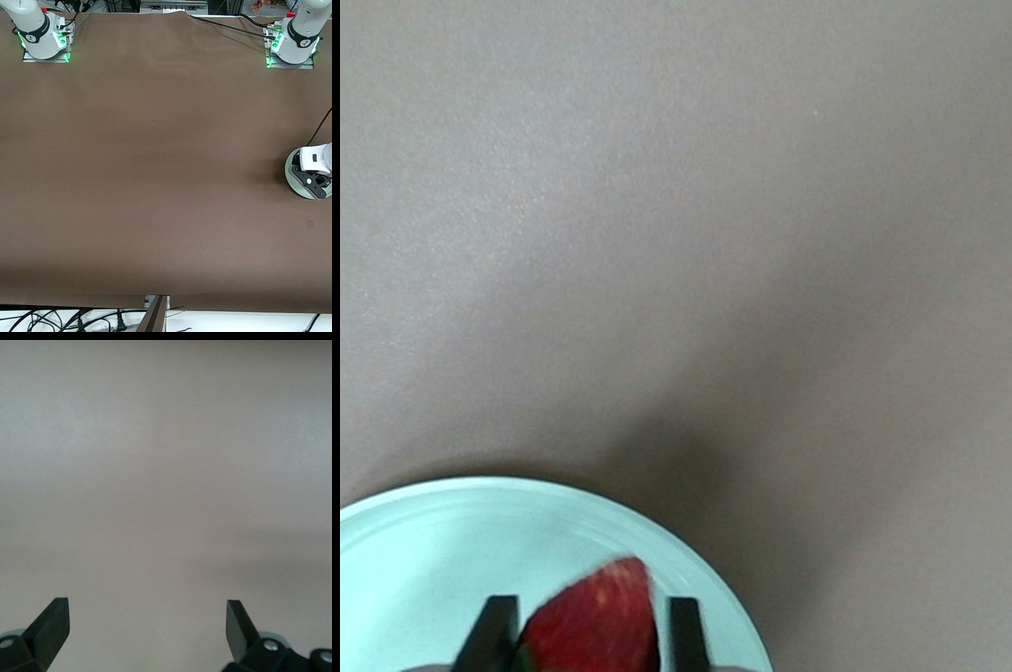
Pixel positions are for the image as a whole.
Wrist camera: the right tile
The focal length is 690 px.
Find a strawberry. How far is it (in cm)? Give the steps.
Pixel: (589, 640)
Endpoints: (518, 651), (657, 640)
Size in pixels = sqrt((657 - 518)^2 + (651 - 640)^2) = 139 px
Real size: about 2.9 cm
Depth = focal length * real size / size in pixels = 690 * 2.9 / 139 = 14.4 cm
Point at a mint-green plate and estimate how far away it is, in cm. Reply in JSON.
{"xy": [344, 602], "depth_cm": 23.2}
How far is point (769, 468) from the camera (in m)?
0.248
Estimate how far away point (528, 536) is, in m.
0.235
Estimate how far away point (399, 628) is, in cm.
23.7
